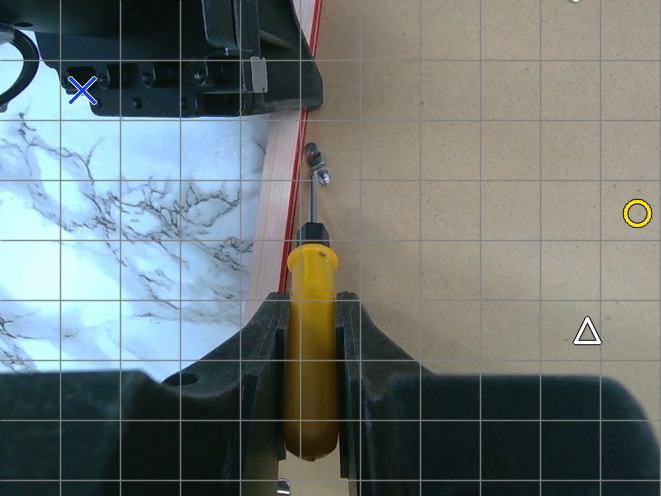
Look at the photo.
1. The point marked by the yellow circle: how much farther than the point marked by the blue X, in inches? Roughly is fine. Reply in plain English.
The point marked by the yellow circle is more remote from the camera than the point marked by the blue X by 2 inches.
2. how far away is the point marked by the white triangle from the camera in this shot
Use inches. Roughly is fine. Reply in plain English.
The point marked by the white triangle appears at a camera distance of 7 inches.
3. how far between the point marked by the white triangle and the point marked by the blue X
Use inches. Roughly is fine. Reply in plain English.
From the point marked by the white triangle to the point marked by the blue X it is 9 inches.
